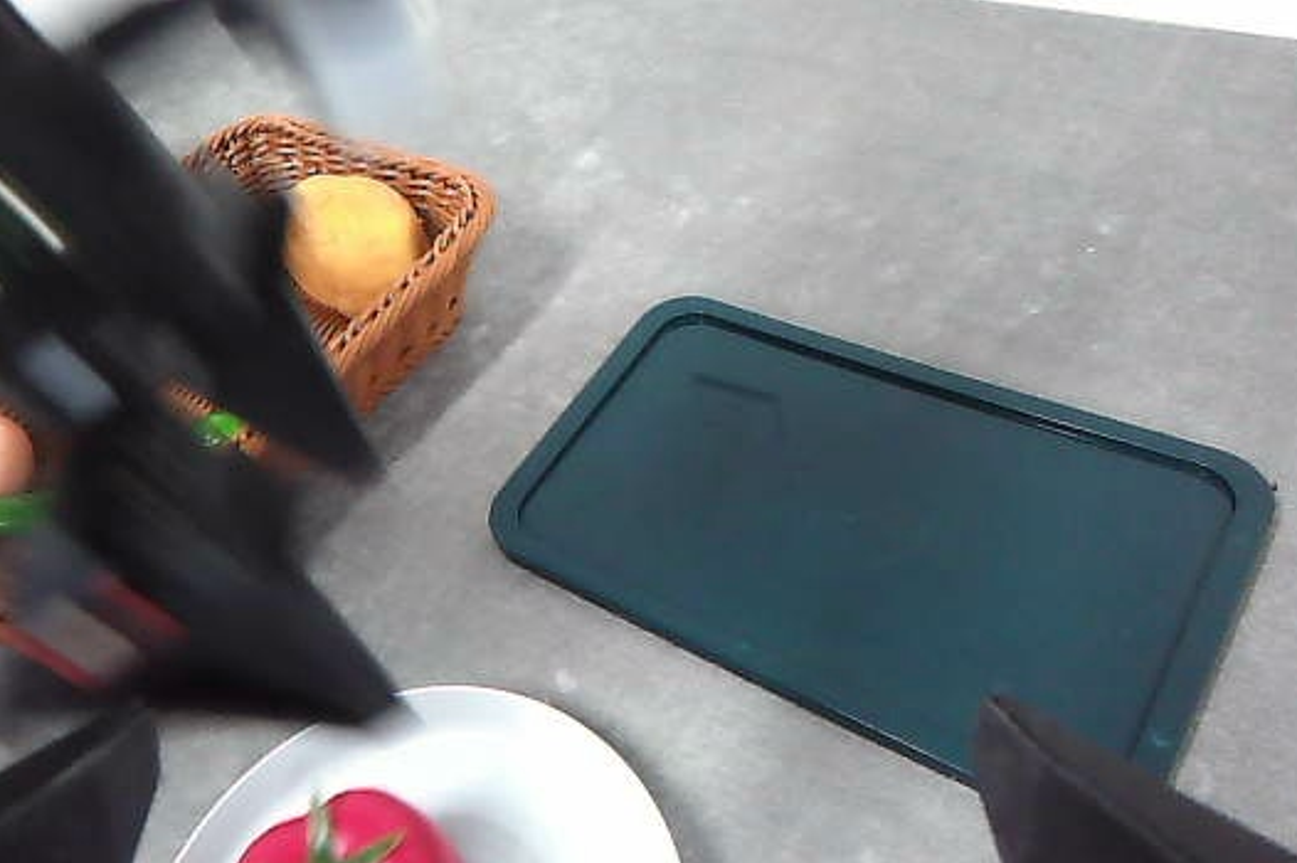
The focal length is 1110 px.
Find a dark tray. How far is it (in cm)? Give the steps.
Position in the image: (891, 533)
Edges: (533, 451), (1224, 655)
Size in the image = √((1224 - 533)² + (655 - 451)²) = 720 px
Actual size ≈ 26.7 cm
Distance = focal length · actual size / size in the image = 1110 · 26.7 / 720 = 41.2 cm
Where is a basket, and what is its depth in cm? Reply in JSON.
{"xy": [435, 287], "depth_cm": 49.0}
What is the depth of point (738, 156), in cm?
59.3
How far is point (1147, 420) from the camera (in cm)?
43.7
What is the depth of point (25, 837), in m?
0.097
